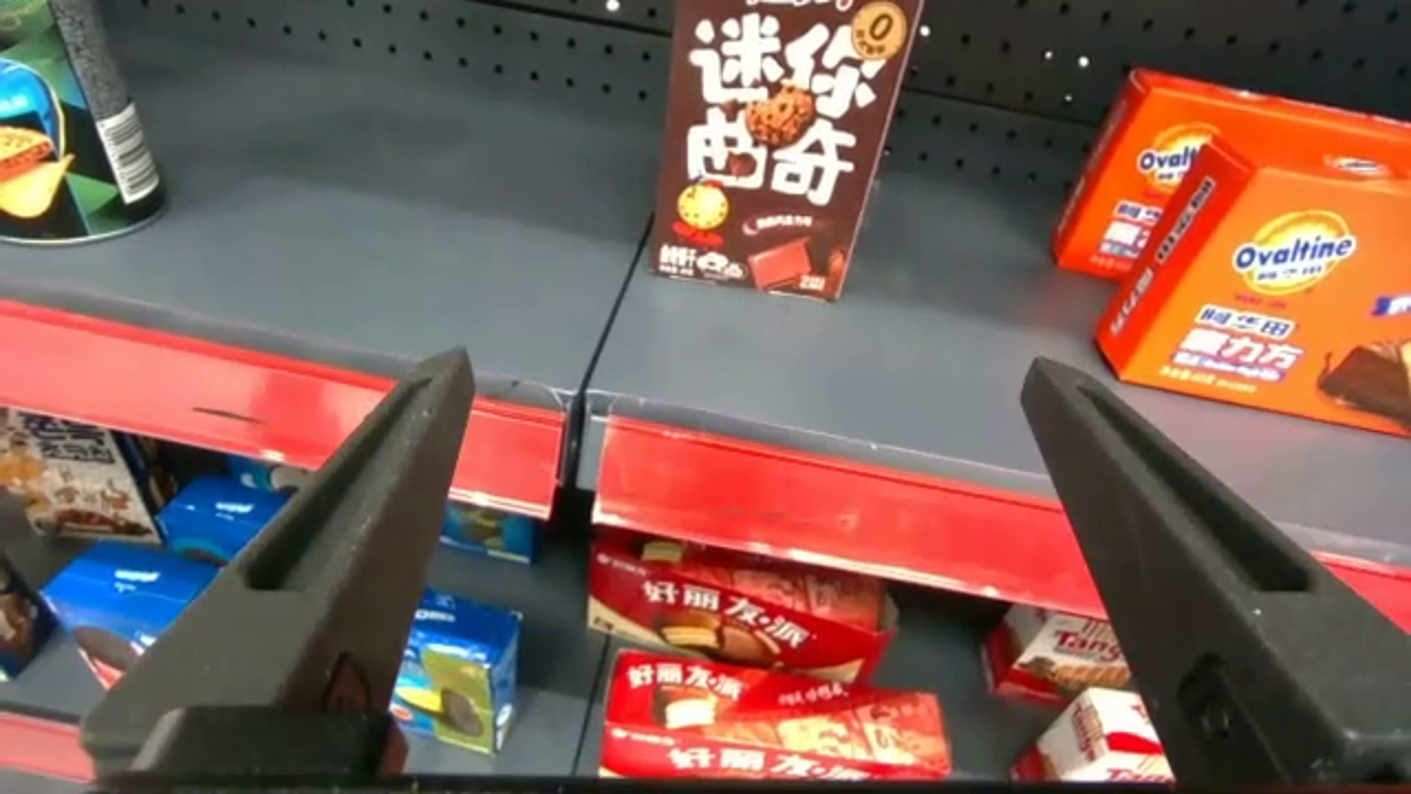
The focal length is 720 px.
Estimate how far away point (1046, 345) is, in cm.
31.7
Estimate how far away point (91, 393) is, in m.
0.259
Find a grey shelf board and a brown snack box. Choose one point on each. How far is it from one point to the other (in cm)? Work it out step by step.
Grey shelf board: pixel (874, 378), depth ~ 28.0 cm
Brown snack box: pixel (785, 67), depth ~ 26.1 cm
Offset across the image ~ 11.8 cm
Depth offset = 28.0 - 26.1 = 1.9 cm
Straight-line distance = sqrt(offset across the image**2 + depth offset**2) = sqrt(11.8**2 + 1.9**2) = 12.0 cm
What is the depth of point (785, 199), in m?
0.292
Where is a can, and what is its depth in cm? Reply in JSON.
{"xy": [80, 179], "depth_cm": 26.5}
